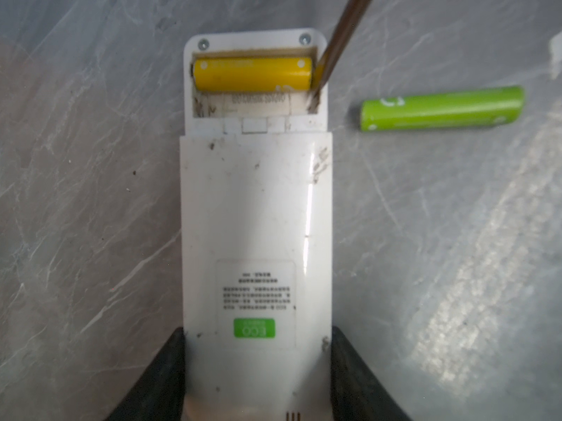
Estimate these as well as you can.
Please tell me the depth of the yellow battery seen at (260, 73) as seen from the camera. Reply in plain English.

0.084 metres from the camera.

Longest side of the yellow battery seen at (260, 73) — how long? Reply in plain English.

Around 0.042 metres, longest side.

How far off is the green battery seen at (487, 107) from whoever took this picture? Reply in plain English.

Around 0.071 metres.

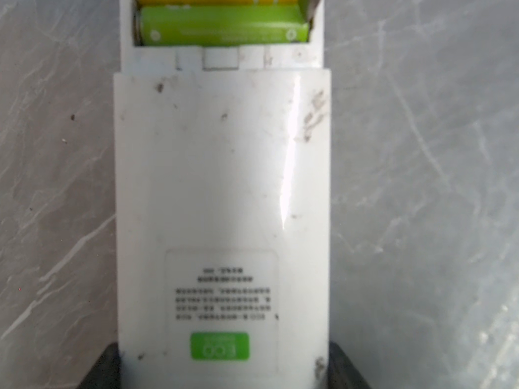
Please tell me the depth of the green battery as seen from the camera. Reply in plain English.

0.084 metres from the camera.

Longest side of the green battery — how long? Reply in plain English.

Around 0.043 metres, longest side.

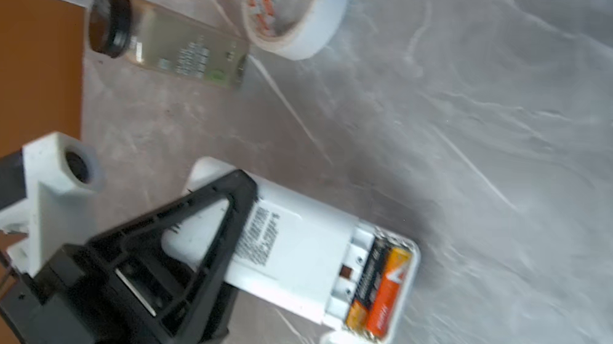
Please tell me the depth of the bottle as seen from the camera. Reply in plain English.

0.297 metres from the camera.

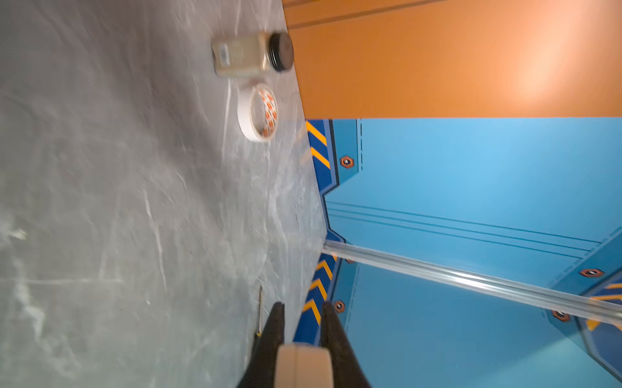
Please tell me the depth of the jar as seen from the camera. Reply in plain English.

0.271 metres from the camera.

